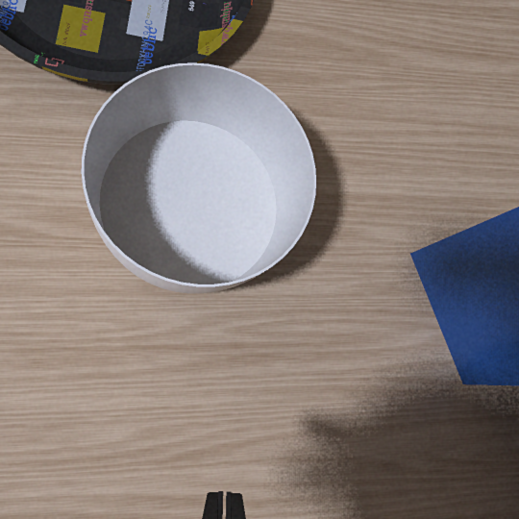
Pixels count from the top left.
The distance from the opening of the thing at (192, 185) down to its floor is 4 centimetres.
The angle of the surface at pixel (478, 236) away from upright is 0°.
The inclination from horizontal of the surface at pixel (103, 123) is 88°.
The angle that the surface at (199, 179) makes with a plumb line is 90°.
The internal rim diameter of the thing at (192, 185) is 10 centimetres.
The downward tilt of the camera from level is 71°.
